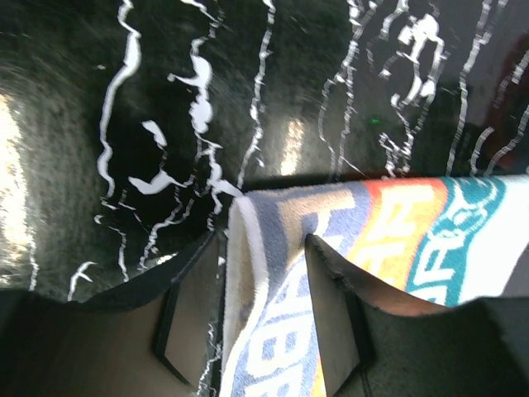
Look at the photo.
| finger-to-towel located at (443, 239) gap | 13.9cm |
